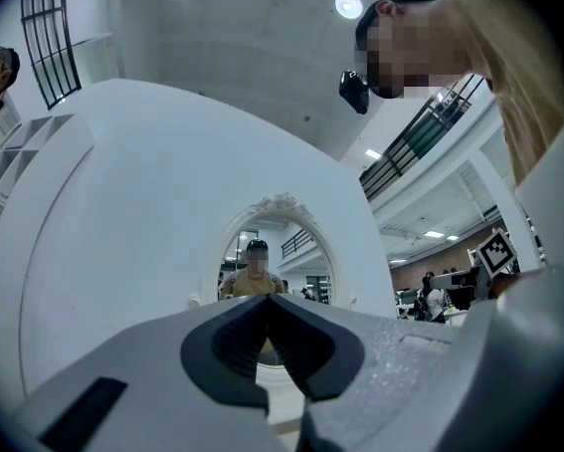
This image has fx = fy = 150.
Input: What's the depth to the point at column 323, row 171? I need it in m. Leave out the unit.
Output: 0.99
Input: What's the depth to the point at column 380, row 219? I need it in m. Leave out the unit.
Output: 3.10
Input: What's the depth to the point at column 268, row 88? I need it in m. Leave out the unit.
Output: 3.33
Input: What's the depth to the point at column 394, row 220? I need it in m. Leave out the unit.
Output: 3.24
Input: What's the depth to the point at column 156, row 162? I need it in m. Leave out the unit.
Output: 0.53
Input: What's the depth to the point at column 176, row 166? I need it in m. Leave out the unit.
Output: 0.56
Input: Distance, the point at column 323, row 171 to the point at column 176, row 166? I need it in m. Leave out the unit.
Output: 0.90
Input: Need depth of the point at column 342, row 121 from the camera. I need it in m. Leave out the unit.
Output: 3.94
